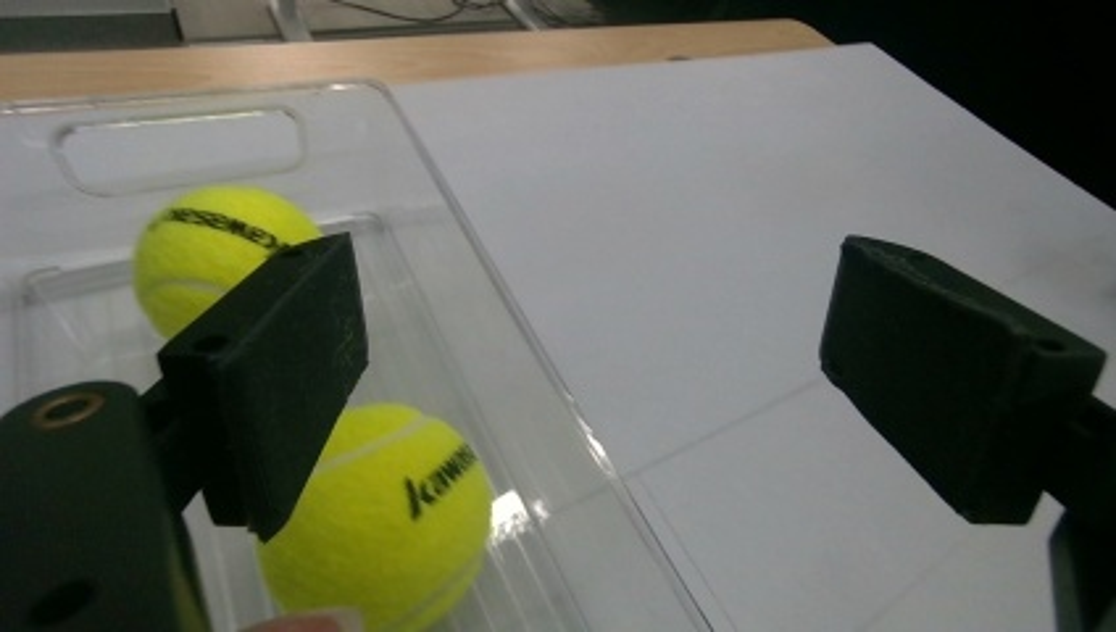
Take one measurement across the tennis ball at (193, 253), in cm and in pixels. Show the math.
Physical size ≈ 5.5 cm
Endpoints: (135, 293), (277, 197)
Size in the image = sqrt((277 - 135)^2 + (293 - 197)^2) = 171 px
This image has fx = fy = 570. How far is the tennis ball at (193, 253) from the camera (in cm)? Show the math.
Distance from the camera = focal length * physical size / size in the image = 570 * 5.5 / 171 = 18.3 cm
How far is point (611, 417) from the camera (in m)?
0.254
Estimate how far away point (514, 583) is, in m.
0.202
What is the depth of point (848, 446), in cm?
27.4
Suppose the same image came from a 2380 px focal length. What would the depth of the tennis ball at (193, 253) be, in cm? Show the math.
Distance from the camera = focal length * physical size / size in the image = 2380 * 5.5 / 171 = 76.5 cm
